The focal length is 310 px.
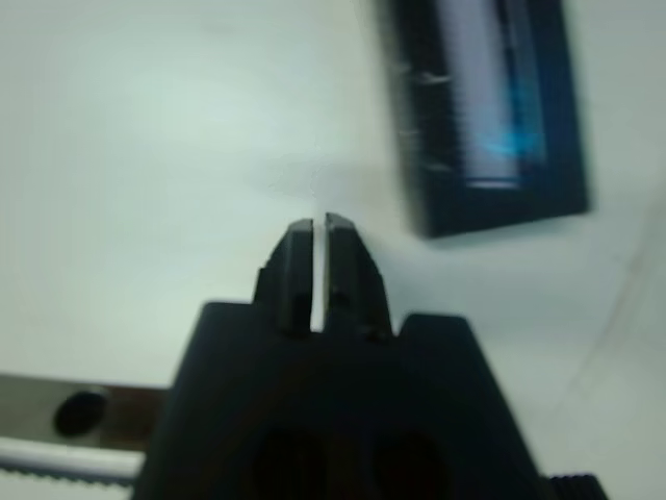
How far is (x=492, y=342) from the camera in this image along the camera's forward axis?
0.430ft

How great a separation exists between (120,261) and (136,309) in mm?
21

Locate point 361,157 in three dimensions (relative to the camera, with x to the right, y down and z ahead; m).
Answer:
(0.018, -0.036, 0.117)

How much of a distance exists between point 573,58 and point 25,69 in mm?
198

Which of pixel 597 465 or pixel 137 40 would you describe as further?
pixel 597 465

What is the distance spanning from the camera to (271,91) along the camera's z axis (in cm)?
11.1

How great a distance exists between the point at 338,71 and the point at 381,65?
0.052 ft

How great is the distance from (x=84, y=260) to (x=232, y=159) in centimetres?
7.3

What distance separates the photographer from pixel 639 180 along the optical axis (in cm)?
11.9

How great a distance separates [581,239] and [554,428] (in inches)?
3.44

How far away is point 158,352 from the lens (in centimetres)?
13.1

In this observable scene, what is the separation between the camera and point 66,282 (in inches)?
4.94

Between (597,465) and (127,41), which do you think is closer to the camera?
(127,41)

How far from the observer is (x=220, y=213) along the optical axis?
12.0 cm

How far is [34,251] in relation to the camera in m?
0.12

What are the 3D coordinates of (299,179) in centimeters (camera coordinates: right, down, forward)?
(-0.6, -2.8, 11.8)

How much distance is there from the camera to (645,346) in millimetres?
132

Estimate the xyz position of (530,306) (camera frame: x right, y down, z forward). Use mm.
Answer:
(90, 23, 129)

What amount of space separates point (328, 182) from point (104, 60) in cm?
9.1

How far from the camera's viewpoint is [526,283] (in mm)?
127
